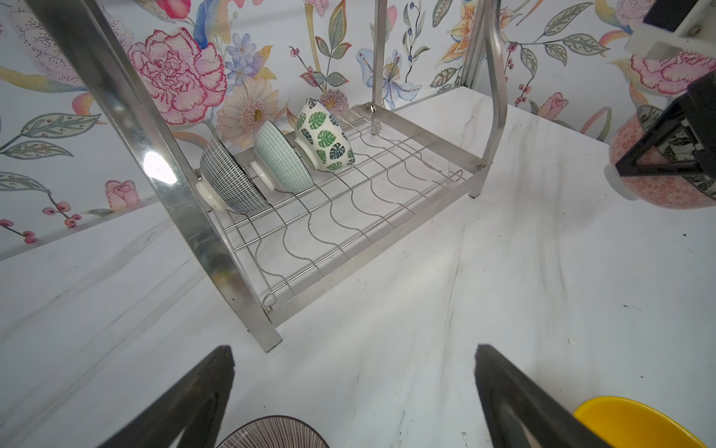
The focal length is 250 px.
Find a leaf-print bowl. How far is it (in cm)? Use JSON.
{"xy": [322, 140], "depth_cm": 36.8}
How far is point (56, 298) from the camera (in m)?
0.34
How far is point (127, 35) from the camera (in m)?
0.37
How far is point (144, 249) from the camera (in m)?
0.38
